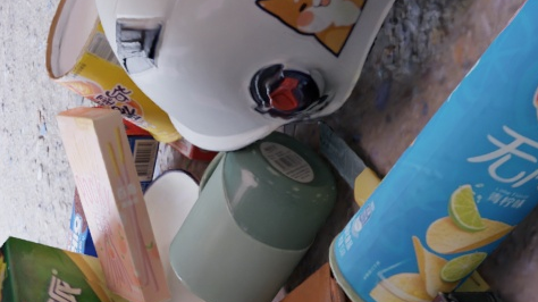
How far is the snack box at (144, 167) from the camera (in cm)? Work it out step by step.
Opposite edges: (150, 134), (69, 247)
Actual size ≈ 12.7 cm
Size in pixels = √((150 − 69)² + (247 − 134)²) = 139 px
Focal length ≈ 1040 px
Depth = focal length × actual size ÷ size in pixels = 1040 × 12.7 ÷ 139 = 95.0 cm
